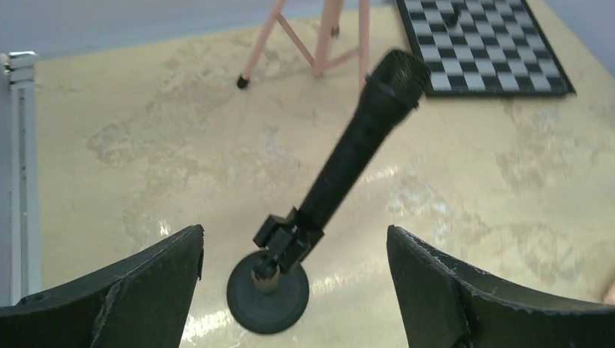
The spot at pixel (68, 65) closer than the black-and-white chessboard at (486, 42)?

Yes.

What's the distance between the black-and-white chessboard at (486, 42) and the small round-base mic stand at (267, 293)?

About 65.6 cm.

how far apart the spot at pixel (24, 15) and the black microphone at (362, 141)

About 61.0 cm.

